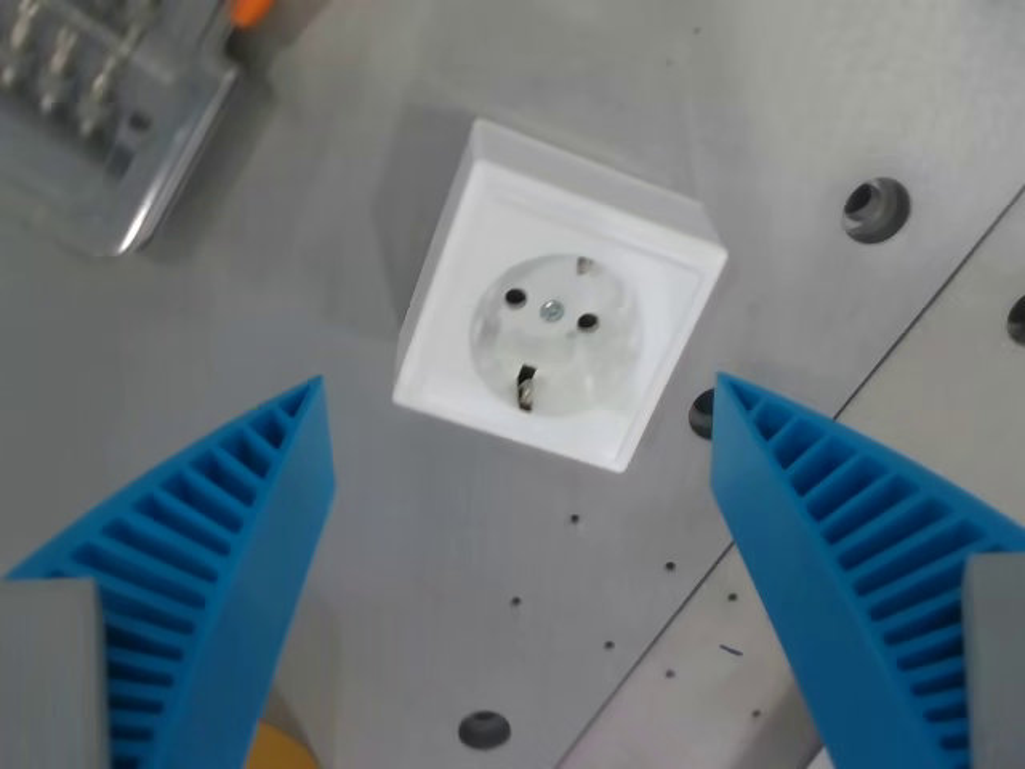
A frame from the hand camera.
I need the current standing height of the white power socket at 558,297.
51 millimetres.

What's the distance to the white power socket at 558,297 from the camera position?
235 millimetres.

